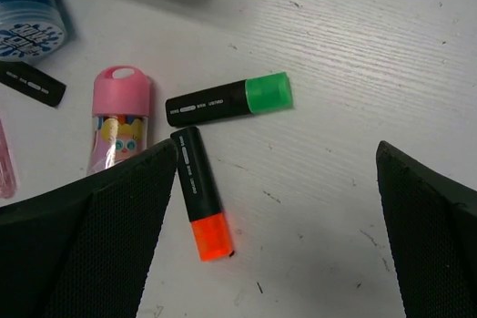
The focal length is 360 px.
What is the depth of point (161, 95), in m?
0.307
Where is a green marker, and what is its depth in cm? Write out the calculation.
Pixel: (228, 99)
Edge pixels: (225, 85), (232, 117)
Size in pixels = sqrt((232 - 225)^2 + (117 - 85)^2) = 33 px
True size ≈ 2.6 cm
Depth = focal length * true size / size in pixels = 360 * 2.6 / 33 = 28.4 cm
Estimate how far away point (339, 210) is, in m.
0.270
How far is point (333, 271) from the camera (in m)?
0.268
